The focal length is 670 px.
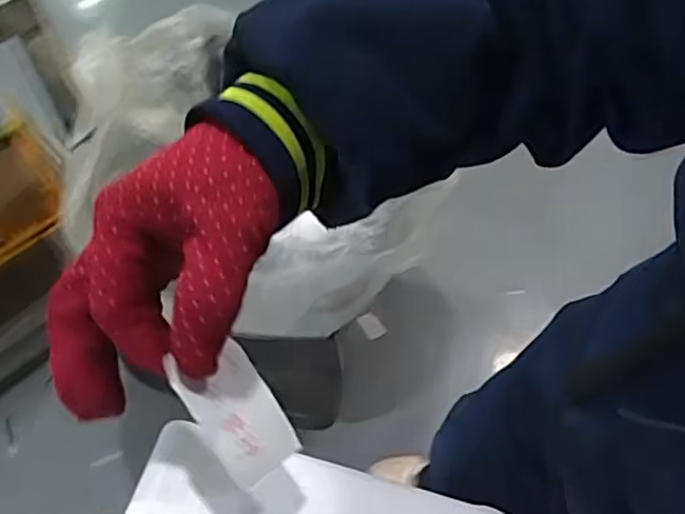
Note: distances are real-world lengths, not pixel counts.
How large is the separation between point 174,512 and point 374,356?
3.655 feet

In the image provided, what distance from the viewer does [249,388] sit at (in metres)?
0.280

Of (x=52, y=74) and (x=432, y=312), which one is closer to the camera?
(x=52, y=74)

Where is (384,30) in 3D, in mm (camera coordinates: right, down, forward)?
(18, -97, 287)

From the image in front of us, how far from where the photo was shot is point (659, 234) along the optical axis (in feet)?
4.390

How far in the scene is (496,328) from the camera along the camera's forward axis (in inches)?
55.33

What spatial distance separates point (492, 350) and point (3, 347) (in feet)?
3.147

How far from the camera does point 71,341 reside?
276 mm

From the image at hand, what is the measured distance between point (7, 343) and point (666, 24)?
125.2cm

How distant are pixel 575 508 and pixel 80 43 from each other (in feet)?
2.738

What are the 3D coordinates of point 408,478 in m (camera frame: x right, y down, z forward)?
(0.115, 0.386, 1.164)

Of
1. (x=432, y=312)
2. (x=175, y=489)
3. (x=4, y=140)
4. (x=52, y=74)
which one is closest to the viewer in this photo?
(x=175, y=489)

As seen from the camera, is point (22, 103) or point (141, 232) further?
point (22, 103)

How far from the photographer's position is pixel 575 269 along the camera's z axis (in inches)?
54.32

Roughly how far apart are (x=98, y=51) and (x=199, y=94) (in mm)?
162

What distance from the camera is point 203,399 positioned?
26.4 cm

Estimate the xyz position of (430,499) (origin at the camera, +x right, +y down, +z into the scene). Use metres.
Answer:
(0.041, 0.113, 0.311)

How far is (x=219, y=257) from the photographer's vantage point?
25.5cm

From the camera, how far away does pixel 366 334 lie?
1.377 metres

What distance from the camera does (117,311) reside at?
0.854ft

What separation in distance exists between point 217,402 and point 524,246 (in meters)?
1.181

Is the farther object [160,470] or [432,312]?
[432,312]

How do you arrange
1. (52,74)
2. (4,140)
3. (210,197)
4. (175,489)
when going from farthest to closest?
(4,140) → (52,74) → (175,489) → (210,197)
